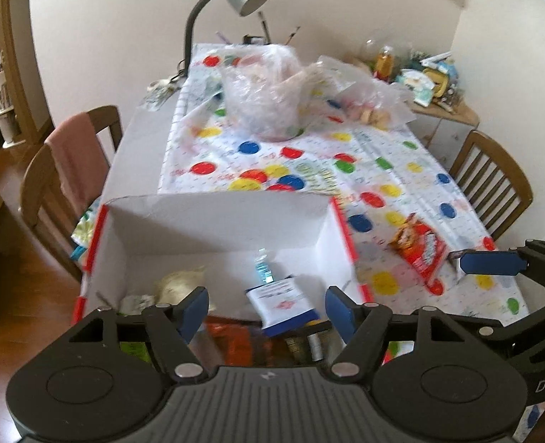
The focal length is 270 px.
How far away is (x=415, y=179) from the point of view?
0.55 metres

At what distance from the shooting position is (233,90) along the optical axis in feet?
1.64

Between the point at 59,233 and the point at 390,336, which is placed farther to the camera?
the point at 59,233

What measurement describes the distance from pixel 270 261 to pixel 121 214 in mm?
206

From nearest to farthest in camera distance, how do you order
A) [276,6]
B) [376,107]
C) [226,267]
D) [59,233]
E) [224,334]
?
1. [224,334]
2. [226,267]
3. [59,233]
4. [376,107]
5. [276,6]

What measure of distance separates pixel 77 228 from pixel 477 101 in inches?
64.60

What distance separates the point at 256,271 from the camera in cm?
35.4

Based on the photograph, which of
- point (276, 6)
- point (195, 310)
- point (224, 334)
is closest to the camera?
point (195, 310)

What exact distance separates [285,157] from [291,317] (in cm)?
34.3

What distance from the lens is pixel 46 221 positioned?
482 mm

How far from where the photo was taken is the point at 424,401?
4.1 cm

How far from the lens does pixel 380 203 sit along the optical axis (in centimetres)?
47.7

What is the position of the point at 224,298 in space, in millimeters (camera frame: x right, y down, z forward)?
(-60, 96, 324)

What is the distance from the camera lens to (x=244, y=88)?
1.588 ft

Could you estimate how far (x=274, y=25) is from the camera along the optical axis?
30.58 inches

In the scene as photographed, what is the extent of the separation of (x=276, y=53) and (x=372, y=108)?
1.019 feet

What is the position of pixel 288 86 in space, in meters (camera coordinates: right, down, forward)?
(0.031, -0.267, 0.479)

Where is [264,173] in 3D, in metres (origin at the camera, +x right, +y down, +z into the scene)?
(-0.014, -0.088, 0.489)

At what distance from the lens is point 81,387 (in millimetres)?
42

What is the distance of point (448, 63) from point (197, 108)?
1.20 meters

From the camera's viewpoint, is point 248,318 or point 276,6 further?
point 276,6

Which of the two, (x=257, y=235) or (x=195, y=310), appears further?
(x=257, y=235)

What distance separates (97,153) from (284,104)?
0.53 meters
